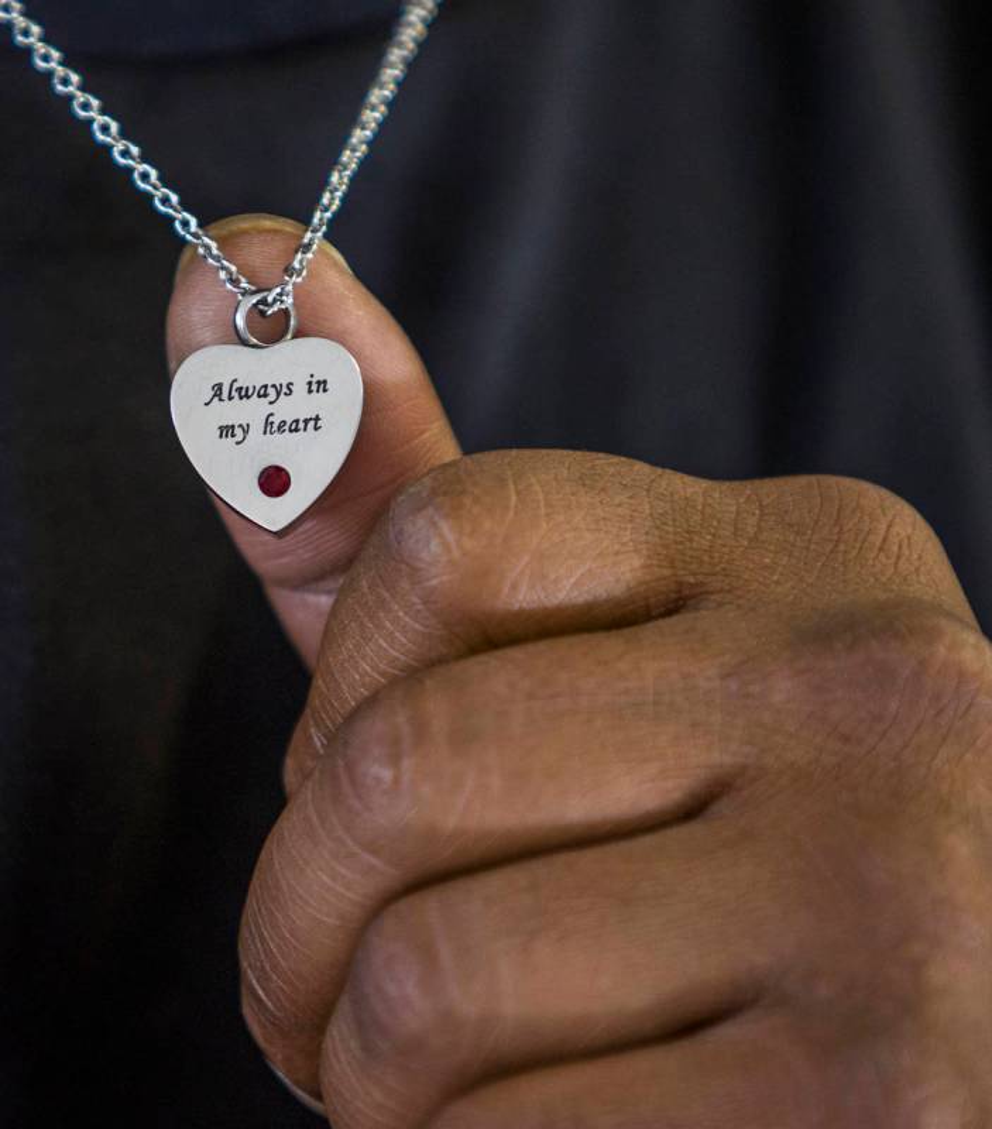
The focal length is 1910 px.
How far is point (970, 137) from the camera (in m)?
0.247
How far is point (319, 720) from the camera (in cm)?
17.6
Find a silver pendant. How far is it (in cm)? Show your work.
Pixel: (268, 422)
Edges: (237, 510), (291, 318)
Apparent size = √((291 - 237)² + (510 - 318)²) = 199 px
Actual size ≈ 2.0 cm
Distance = focal length · actual size / apparent size = 1910 · 2.0 / 199 = 19.2 cm
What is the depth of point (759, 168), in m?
0.246
